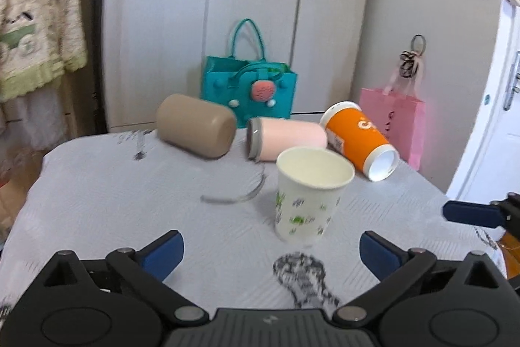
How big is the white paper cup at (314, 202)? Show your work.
Physical span ≈ 9.4 cm
Edges: (313, 243), (316, 147)
Span in pixels = sqrt((316 - 313)^2 + (243 - 147)^2) = 96 px
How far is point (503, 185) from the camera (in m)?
0.930
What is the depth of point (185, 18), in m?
0.796
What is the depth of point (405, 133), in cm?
87.6
